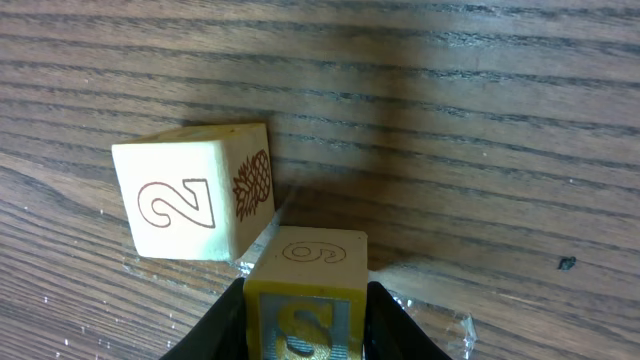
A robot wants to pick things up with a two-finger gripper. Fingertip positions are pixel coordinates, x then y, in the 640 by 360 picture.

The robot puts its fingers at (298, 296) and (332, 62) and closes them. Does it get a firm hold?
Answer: No

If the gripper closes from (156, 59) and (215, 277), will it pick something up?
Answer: Yes

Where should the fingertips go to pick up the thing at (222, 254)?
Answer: [[166, 270], [305, 58]]

